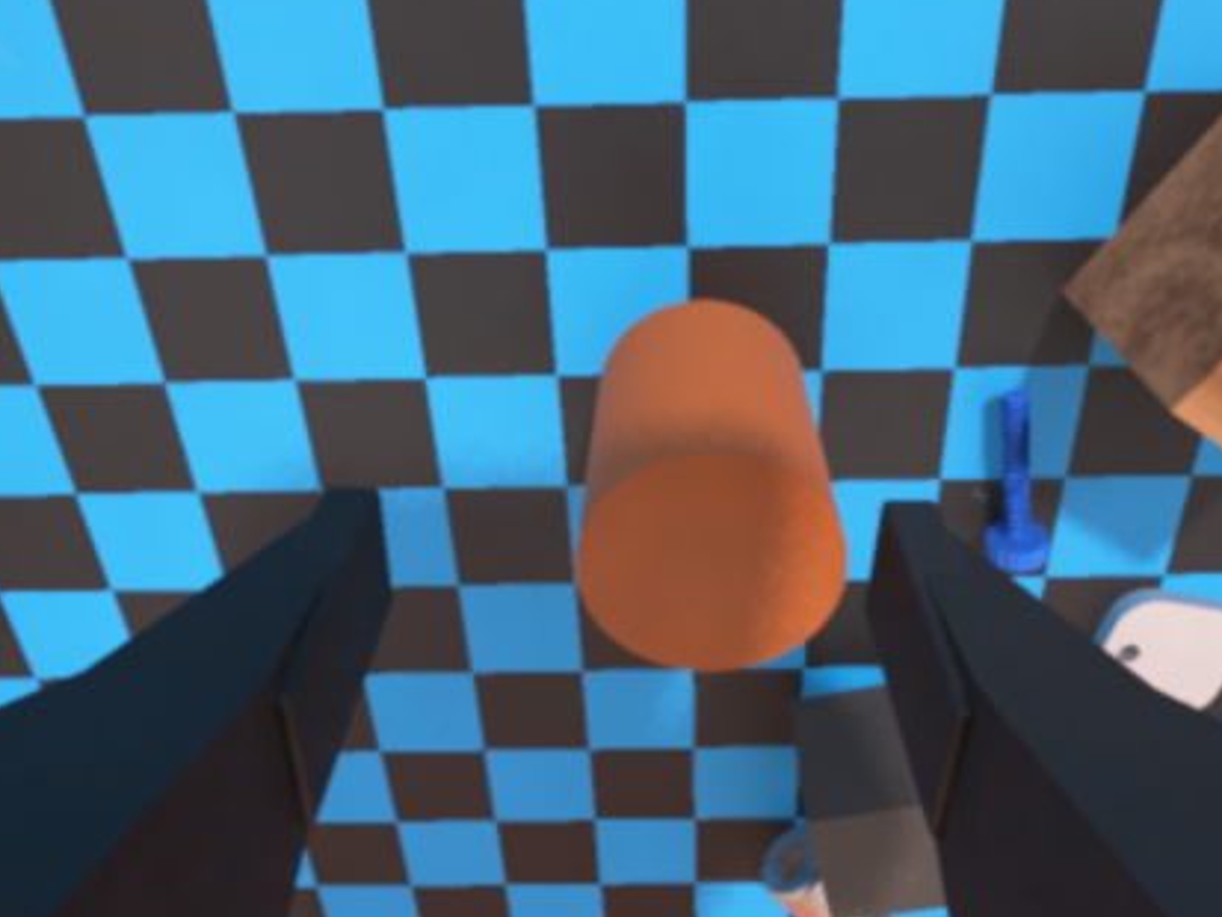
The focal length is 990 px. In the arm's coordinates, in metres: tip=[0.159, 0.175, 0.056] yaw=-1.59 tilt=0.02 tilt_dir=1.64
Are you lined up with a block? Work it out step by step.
Block: at (862, 806)
Going straight down, the gripper lands at: (631, 549)
Error right in the picture ≈ 0.038 m
Error up in the picture ≈ -0.064 m
Picture right, in the arm's axes = (cos(yaw), sin(yaw)) = (cos(-1.59), sin(-1.59)) = (-0.019, -1.000)
Picture up, in the arm's axes = (-sin(yaw), cos(yaw)) = (1.000, -0.019)
Move = error right · picture right + error up · picture up = 0.038 · (-0.019, -1.000) + (-0.064) · (1.000, -0.019) = (-0.065, -0.037) m
Goal = tip + move = (0.159, 0.175) + (-0.065, -0.037) = (0.094, 0.138) m
Distance to move = √((-0.065)² + (-0.037)²) = 0.075 m
Lined up (within 0.02 m)? 0.075 ≥ 0.02, so no
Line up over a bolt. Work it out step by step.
Bolt: at (1013, 528)
Going straight down, the gripper lands at: (631, 549)
Error right in the picture ≈ 0.060 m
Error up in the picture ≈ -0.022 m (as if seen from straight overhead; perspective puts the point's pixel above the landing spot)
Picture right, in the arm's axes = (cos(yaw), sin(yaw)) = (cos(-1.59), sin(-1.59)) = (-0.019, -1.000)
Picture up, in the arm's axes = (-sin(yaw), cos(yaw)) = (1.000, -0.019)
Move = error right · picture right + error up · picture up = 0.060 · (-0.019, -1.000) + (-0.022) · (1.000, -0.019) = (-0.023, -0.060) m
Goal = tip + move = (0.159, 0.175) + (-0.023, -0.060) = (0.136, 0.115) m
Distance to move = √((-0.023)² + (-0.060)²) = 0.064 m
Lined up before the move (within 0.02 m)? 0.064 ≥ 0.02, so no
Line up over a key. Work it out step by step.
Key: at (1217, 652)
Going straight down, the gripper lands at: (631, 549)
Error right in the picture ≈ 0.102 m
Error up in the picture ≈ -0.048 m
Picture right, in the arm's axes = (cos(yaw), sin(yaw)) = (cos(-1.59), sin(-1.59)) = (-0.019, -1.000)
Picture up, in the arm's axes = (-sin(yaw), cos(yaw)) = (1.000, -0.019)
Move = error right · picture right + error up · picture up = 0.102 · (-0.019, -1.000) + (-0.048) · (1.000, -0.019) = (-0.050, -0.101) m
Goal = tip + move = (0.159, 0.175) + (-0.050, -0.101) = (0.109, 0.074) m
Distance to move = √((-0.050)² + (-0.101)²) = 0.113 m
Lined up before the move (within 0.02 m)? 0.113 ≥ 0.02, so no
